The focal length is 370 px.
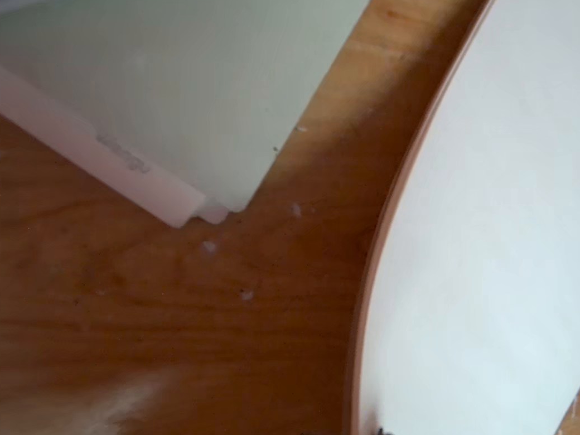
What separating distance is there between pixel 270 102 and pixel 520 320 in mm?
122

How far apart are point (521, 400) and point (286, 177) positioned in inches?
5.93

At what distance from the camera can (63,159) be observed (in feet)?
0.307

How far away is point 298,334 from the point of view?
0.403 ft

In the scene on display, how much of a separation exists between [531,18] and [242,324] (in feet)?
0.442

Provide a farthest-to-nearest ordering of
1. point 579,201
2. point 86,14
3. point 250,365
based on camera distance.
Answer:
point 579,201 → point 250,365 → point 86,14

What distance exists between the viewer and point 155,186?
10.0 cm

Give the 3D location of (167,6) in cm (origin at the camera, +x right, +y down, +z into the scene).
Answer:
(-2.7, -4.5, 9.5)

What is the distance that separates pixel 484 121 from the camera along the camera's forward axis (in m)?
0.119

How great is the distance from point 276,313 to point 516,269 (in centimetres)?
8.9

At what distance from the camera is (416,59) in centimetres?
12.0

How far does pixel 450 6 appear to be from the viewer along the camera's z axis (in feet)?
0.394

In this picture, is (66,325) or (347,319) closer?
(66,325)

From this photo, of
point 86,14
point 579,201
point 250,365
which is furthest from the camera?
point 579,201

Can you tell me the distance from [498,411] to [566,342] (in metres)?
0.063

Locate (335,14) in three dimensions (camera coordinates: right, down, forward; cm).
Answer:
(1.4, -5.4, 10.9)

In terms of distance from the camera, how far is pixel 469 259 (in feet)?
0.394

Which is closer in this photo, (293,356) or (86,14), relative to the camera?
(86,14)

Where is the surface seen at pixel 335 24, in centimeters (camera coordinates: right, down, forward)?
(1.4, -5.1, 11.0)

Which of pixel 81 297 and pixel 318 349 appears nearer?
pixel 81 297

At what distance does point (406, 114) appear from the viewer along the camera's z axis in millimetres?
121

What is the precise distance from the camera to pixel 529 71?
121 millimetres

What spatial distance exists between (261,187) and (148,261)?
3.5 cm
